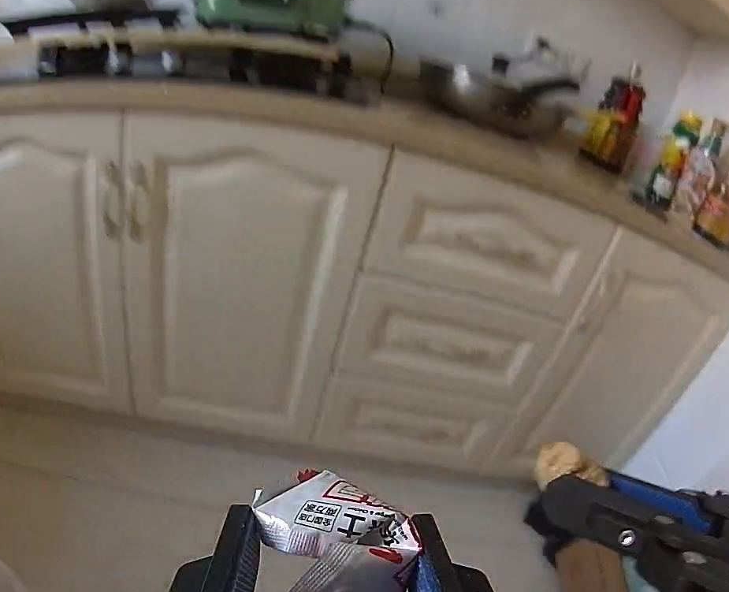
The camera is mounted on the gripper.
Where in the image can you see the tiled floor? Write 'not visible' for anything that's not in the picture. (x=139, y=481)
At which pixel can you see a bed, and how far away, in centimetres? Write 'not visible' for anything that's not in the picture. not visible
